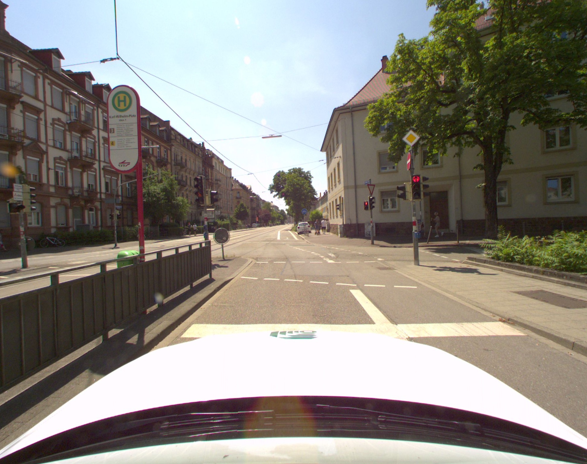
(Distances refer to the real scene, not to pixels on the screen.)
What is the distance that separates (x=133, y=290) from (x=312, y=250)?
11.7 metres

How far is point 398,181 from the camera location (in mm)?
21733

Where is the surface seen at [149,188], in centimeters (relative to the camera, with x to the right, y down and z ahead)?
(-1785, -527, 3495)

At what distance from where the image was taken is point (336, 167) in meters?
26.9

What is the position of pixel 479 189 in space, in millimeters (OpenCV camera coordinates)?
(12423, -2818, 19278)

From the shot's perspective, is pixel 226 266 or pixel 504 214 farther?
pixel 504 214

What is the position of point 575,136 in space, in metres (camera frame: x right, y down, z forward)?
(16.08, -5.40, 16.43)

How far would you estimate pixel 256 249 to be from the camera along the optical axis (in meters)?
16.8

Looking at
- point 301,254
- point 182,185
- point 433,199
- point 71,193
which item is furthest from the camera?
point 182,185

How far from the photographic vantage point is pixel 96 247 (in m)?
24.4

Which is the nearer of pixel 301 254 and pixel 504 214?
pixel 301 254

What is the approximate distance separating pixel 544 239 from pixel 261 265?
8.12 meters

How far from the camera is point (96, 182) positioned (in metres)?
31.5

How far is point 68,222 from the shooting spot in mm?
27410

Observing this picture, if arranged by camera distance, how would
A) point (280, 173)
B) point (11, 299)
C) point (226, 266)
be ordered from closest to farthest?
1. point (11, 299)
2. point (226, 266)
3. point (280, 173)

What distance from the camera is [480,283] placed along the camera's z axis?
6679mm

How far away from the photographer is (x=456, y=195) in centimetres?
1998

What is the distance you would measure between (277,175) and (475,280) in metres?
57.4

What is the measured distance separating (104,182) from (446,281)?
36.7 meters

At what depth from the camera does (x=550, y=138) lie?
17.4 metres

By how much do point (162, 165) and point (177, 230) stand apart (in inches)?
535

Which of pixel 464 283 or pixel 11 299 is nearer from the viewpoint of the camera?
pixel 11 299

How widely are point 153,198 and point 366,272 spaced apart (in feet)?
106
